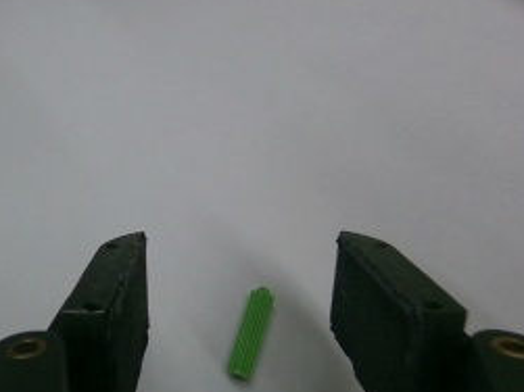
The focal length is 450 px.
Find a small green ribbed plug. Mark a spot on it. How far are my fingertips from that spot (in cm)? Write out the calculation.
Where the fingertips would meet: at (239, 274), depth ≈ 11.2 cm
Small green ribbed plug: at (253, 334), depth ≈ 12.3 cm
Forward = object depth − fingertip depth = 12.3 − 11.2 = 1.1 cm
Right of the fingertips ≈ 0.5 cm
Down from the fingertips ≈ 1.7 cm
Straight-line distance = √(forward² + right² + down²) = √(1.1² + 0.5² + 1.7²) = 2.1 cm
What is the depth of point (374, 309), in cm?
8.1
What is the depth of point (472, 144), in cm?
14.3
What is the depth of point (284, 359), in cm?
12.2
